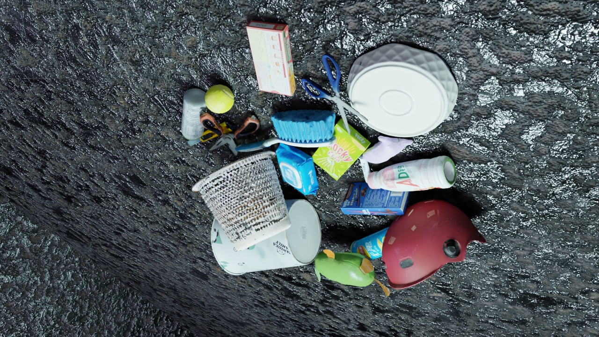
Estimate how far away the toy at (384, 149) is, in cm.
92.8
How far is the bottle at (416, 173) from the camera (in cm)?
95.1
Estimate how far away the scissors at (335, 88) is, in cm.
83.9
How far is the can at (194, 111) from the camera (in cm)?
106.9
